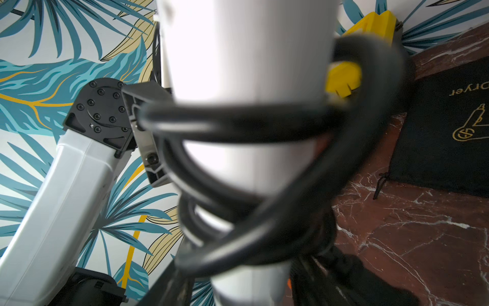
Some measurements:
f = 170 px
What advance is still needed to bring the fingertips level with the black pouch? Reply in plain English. I'd say 0.22 m.
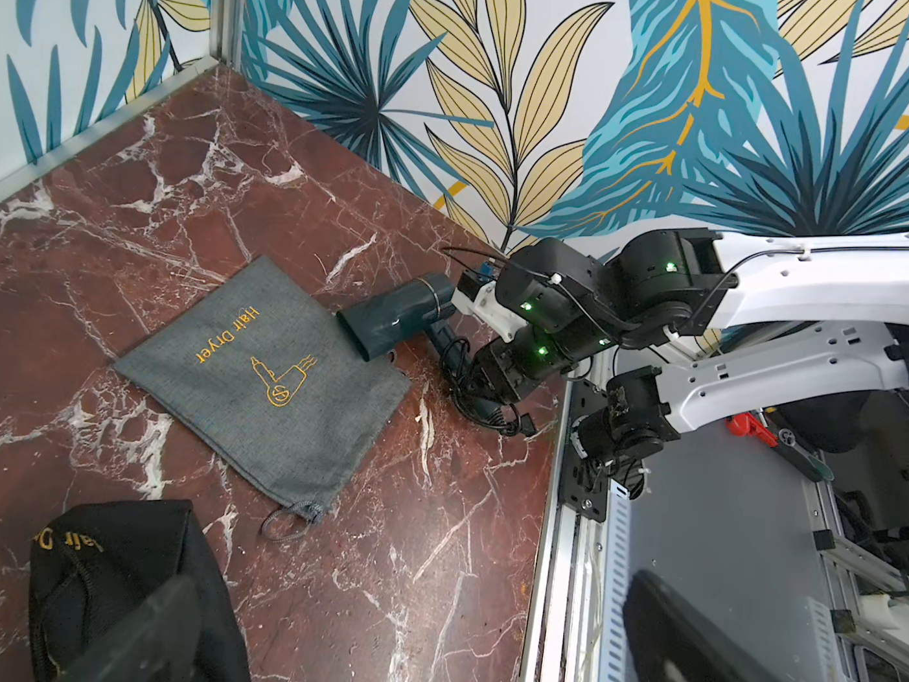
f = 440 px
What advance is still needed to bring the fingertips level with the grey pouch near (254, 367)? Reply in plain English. I'd say 0.36 m.
